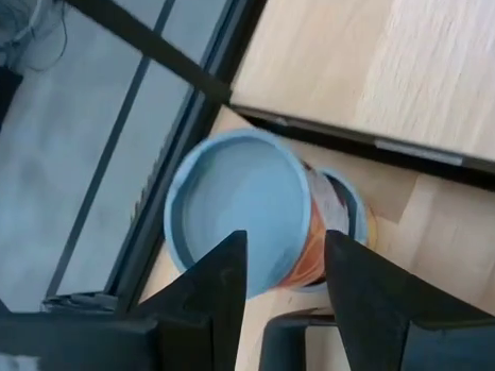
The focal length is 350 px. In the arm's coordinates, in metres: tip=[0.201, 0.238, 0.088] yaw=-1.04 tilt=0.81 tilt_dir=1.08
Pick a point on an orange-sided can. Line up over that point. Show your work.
Orange-sided can: at (240, 205)
Where the gripper would land: (291, 245)
Offset right in the picture ≈ -0.020 m
Offset up in the picture ≈ 0.016 m
Picture right, in the arm's axes = (cos(yaw), sin(yaw)) = (cos(-1.04), sin(-1.04)) = (0.506, -0.862)
Picture up, in the arm's axes = (-sin(yaw), cos(yaw)) = (0.862, 0.506)
Move = offset right × picture right + offset up × picture up = -0.020 × (0.506, -0.862) + 0.016 × (0.862, 0.506) = (0.004, 0.025) m
Goal = tip + move = (0.201, 0.238) + (0.004, 0.025) = (0.205, 0.263) m
Length of the move = √(0.004² + 0.025²) = 0.025 m
Lined up before the move (within 0.02 m)? 0.025 ≥ 0.02, so no
